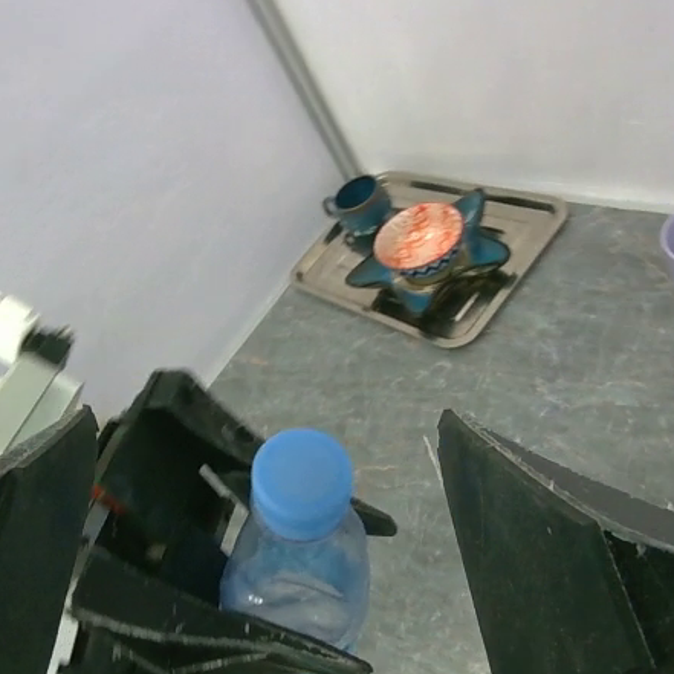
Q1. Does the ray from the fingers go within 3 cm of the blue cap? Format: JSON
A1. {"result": false}

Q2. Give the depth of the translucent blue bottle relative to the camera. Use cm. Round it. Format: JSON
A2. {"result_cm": 21}

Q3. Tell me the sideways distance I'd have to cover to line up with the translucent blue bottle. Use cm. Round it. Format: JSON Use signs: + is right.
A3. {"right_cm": 1}

